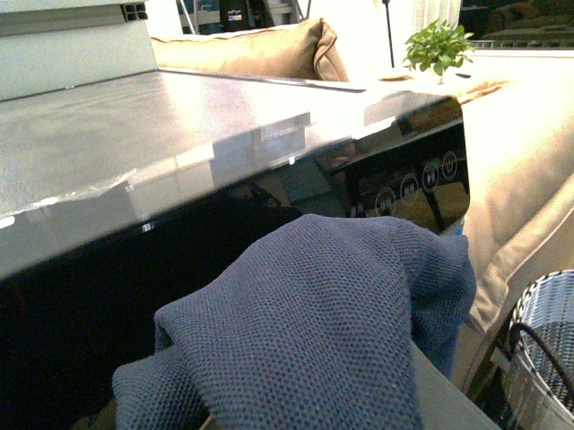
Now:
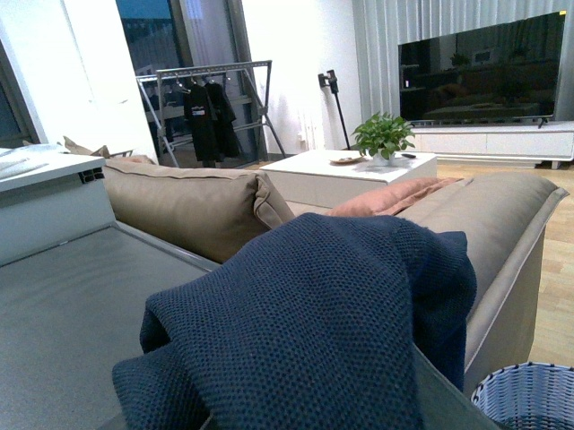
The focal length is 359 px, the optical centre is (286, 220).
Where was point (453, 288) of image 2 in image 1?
on the gripper
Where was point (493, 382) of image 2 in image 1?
[547, 284]
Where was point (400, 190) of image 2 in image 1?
[465, 87]
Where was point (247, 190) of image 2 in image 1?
[309, 37]
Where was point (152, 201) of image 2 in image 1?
[196, 64]
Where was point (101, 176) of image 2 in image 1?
[145, 17]
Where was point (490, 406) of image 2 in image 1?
[538, 307]
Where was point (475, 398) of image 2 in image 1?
[529, 292]
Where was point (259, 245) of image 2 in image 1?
on the gripper
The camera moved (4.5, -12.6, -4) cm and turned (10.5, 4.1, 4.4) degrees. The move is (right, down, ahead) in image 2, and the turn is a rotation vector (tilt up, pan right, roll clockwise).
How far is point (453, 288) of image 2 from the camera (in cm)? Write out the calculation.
Match in image 1: it moves with the camera, so can't triangulate
Estimated depth ≈ 10.2 cm
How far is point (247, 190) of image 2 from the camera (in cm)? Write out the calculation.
Match in image 1: (309, 37)
Lens distortion: small
With the camera's turn undone = (309, 37) rotated by (-10.5, -4.1, -4.4) degrees = (272, 113)
Shift in y = 113 - 190 = -77 px
Pixels from centre = 113 - 220 = -107 px
Depth = (focal length × move down - pixels from centre × move ahead) / shift = (359 × (-12.6) - (-107) × (-4)) / (-77) = (-4523.4 - 428) / (-77) = -4951.4 / (-77) = 64.3 cm
